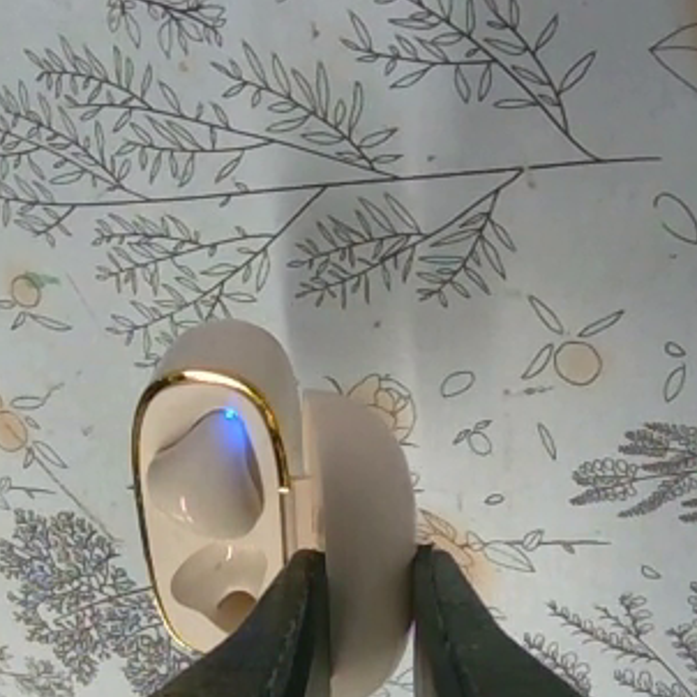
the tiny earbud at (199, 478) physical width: 15 millimetres.
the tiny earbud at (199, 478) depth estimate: 143 millimetres.
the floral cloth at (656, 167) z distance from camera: 175 millimetres.
